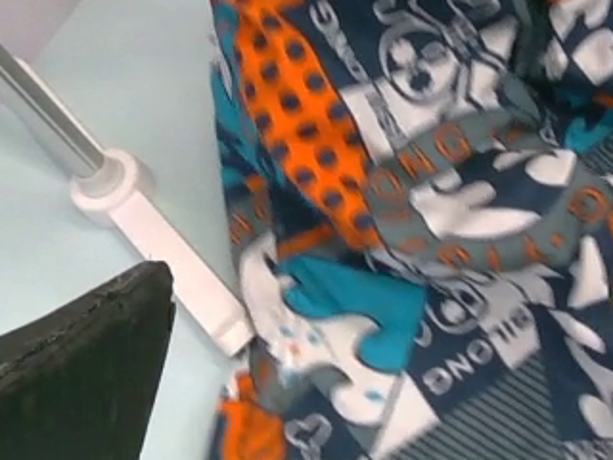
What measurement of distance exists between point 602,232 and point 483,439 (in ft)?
0.457

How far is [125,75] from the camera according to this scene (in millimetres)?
669

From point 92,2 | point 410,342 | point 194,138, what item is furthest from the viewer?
point 92,2

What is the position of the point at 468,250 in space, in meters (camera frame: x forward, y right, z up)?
(0.415, 0.091, -0.011)

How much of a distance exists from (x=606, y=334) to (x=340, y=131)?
18.7 cm

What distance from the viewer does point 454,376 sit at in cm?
45.1

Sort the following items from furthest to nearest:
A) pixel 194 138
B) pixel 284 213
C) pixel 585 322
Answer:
pixel 194 138 → pixel 284 213 → pixel 585 322

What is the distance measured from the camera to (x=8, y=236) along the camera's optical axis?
24.53 inches

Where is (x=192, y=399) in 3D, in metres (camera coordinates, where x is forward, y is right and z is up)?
(0.511, -0.073, -0.111)

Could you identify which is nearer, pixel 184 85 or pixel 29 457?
pixel 29 457

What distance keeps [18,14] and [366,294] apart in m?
0.429

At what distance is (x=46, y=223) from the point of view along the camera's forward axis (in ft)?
2.025

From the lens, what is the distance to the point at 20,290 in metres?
0.595

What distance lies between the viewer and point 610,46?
406 millimetres

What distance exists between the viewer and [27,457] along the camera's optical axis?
0.099m

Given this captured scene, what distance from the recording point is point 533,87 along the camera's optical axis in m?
0.447

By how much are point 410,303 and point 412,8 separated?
179 millimetres

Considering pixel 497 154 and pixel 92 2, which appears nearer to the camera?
pixel 497 154

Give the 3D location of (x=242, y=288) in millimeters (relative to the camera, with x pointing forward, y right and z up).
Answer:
(521, -42, -39)

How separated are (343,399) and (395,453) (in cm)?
4.4

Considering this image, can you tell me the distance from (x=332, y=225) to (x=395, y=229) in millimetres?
65

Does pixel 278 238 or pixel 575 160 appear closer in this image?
pixel 575 160

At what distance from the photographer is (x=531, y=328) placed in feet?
1.449
